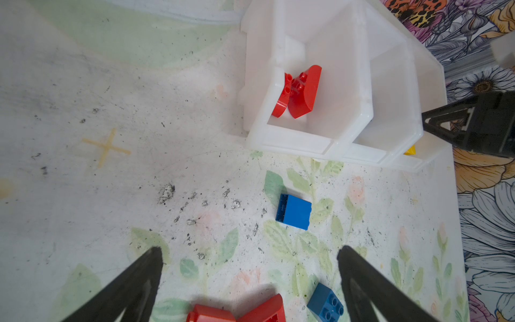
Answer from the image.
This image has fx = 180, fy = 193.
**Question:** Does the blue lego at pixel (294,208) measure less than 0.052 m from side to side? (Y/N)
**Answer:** Y

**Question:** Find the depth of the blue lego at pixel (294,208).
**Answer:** It's about 0.207 m away.

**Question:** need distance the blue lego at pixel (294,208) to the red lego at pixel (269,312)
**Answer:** It's about 0.097 m.

